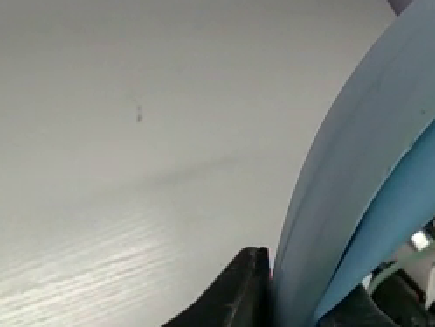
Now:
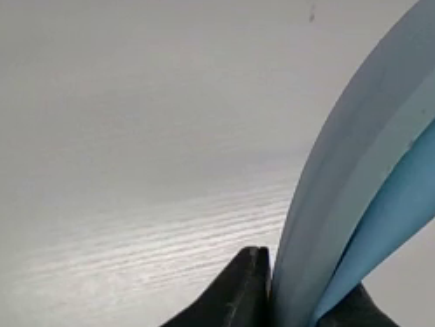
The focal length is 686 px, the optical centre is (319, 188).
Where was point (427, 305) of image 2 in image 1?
out of view
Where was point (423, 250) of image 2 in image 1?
hidden
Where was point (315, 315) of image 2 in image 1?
on the gripper
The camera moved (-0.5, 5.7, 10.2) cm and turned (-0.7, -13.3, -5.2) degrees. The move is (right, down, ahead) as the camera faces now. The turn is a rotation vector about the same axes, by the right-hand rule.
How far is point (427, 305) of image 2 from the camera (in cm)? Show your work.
In image 1: out of view, so can't triangulate
Estimated depth ≈ 50.5 cm
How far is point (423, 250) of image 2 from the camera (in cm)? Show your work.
In image 1: hidden, so can't triangulate
Estimated depth ≈ 52.4 cm
